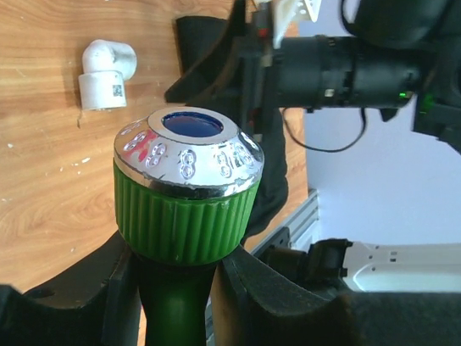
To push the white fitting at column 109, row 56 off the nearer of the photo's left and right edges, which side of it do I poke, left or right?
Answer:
right
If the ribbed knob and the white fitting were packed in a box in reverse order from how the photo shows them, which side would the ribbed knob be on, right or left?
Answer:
left
